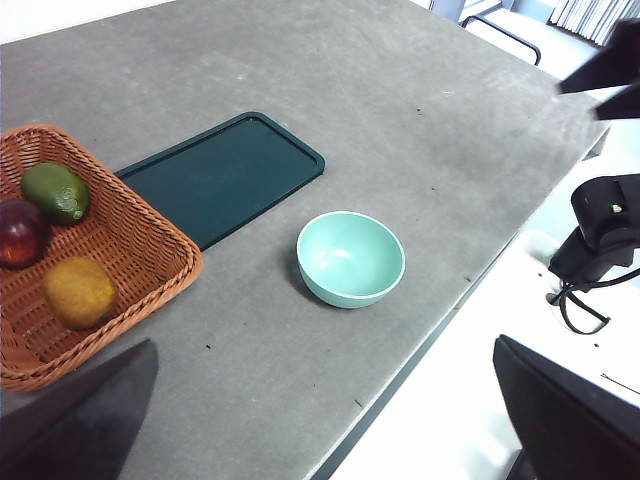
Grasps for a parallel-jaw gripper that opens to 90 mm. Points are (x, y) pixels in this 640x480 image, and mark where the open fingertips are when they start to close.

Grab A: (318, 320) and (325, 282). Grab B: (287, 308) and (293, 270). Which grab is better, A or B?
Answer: A

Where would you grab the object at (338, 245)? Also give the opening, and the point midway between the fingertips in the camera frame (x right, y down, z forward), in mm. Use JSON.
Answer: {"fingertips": [[325, 323], [339, 290]], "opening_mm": 46, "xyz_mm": [6, 72, 491]}

